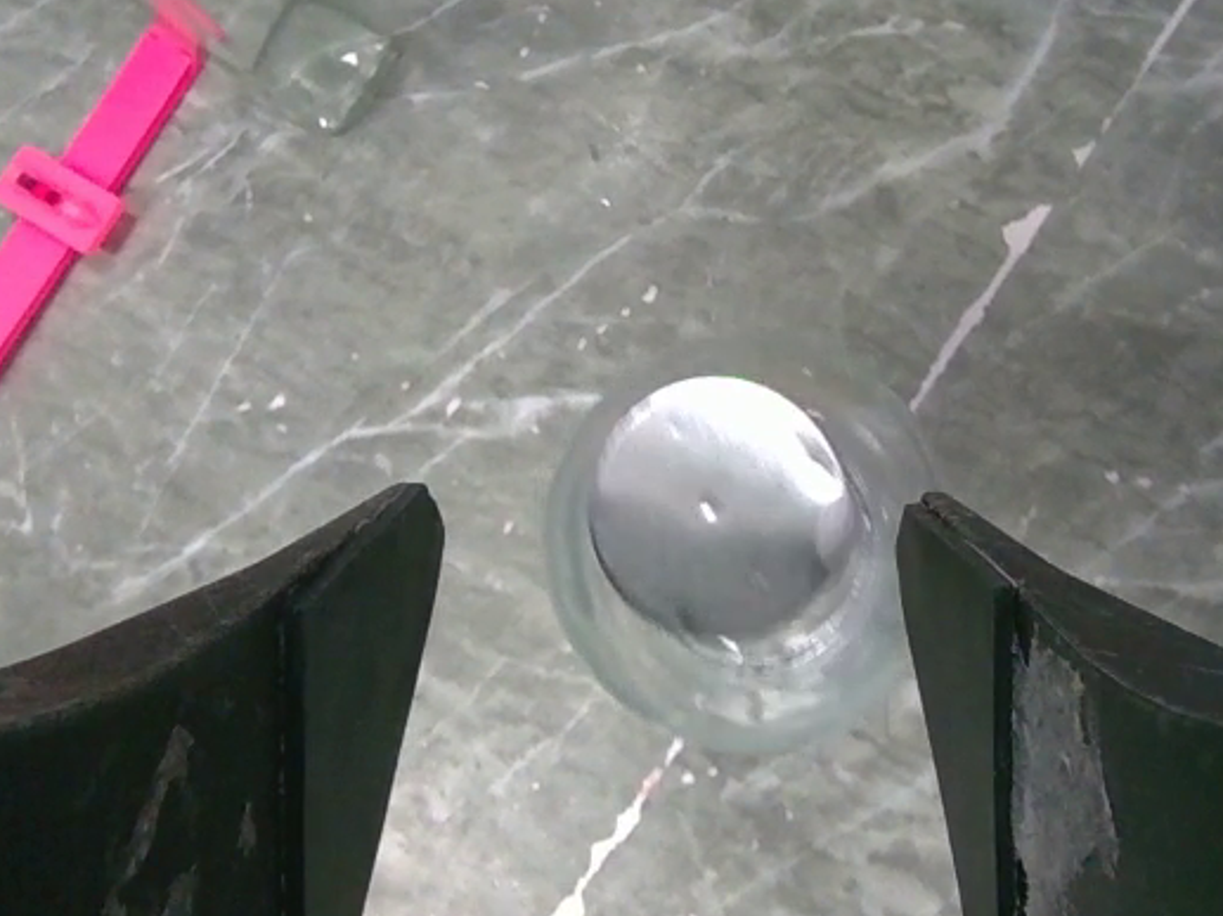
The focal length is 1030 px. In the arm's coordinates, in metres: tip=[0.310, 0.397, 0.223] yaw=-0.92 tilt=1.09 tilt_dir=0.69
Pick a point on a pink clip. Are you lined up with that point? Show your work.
Pink clip: at (65, 202)
Spot straight below the gripper: (667, 517)
Gap right in the image ≈ -0.256 m
Gap up in the image ≈ 0.137 m
Image right, in the arm's axes = (cos(yaw), sin(yaw)) = (cos(-0.92), sin(-0.92)) = (0.606, -0.796)
Image up, in the arm's axes = (-sin(yaw), cos(yaw)) = (0.796, 0.606)
Move = gap right × image right + gap up × image up = -0.256 × (0.606, -0.796) + 0.137 × (0.796, 0.606) = (-0.046, 0.287) m
Target = tip + move = (0.310, 0.397) + (-0.046, 0.287) = (0.264, 0.684) m
Length of the move = √((-0.046)² + 0.287²) = 0.291 m
Lined up (within 0.02 m)? 0.291 ≥ 0.02, so no
